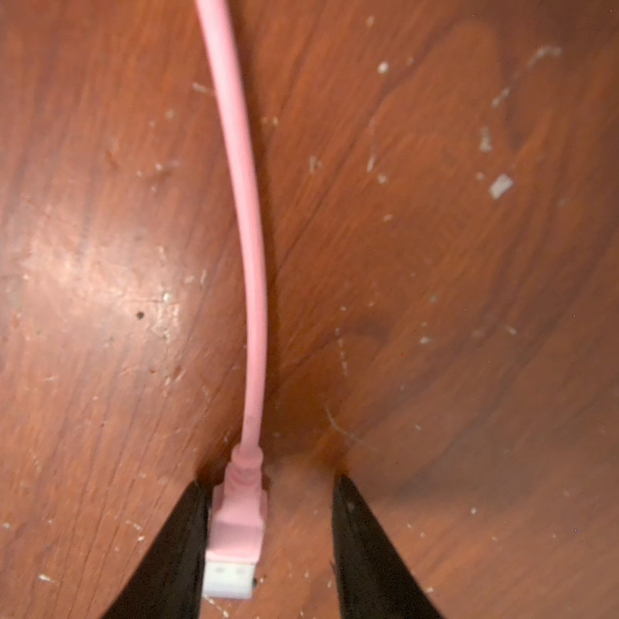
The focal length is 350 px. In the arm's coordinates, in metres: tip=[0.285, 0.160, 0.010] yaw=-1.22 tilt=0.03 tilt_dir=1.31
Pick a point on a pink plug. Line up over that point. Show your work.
Pink plug: pixel (235, 535)
Where the gripper would land: (263, 500)
Offset right in the picture ≈ -0.006 m
Offset up in the picture ≈ -0.002 m
Picture right, in the arm's axes = (cos(yaw), sin(yaw)) = (cos(-1.22), sin(-1.22)) = (0.344, -0.939)
Picture up, in the arm's axes = (-sin(yaw), cos(yaw)) = (0.939, 0.344)
Move = offset right × picture right + offset up × picture up = -0.006 × (0.344, -0.939) + (-0.002) × (0.939, 0.344) = (-0.004, 0.005) m
New position = tip + move = (0.285, 0.160) + (-0.004, 0.005) = (0.281, 0.165) m
Distance to move = √((-0.004)² + 0.005²) = 0.006 m
Lined up before moving (within 0.02 m)? 0.006 < 0.02, so yes
